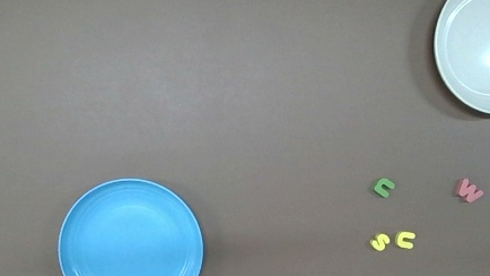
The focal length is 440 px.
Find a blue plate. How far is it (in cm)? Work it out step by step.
Location: (131, 248)
Edge pixels: (58, 249), (203, 249)
Size in the image = 203 − 58 = 145 px
Real size ≈ 20.0 cm
Distance from the camera = focal length × real size ÷ size in the image = 440 × 20.0 ÷ 145 = 60.7 cm
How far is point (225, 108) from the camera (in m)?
0.606
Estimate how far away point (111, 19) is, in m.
0.594
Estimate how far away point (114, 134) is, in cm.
60.8
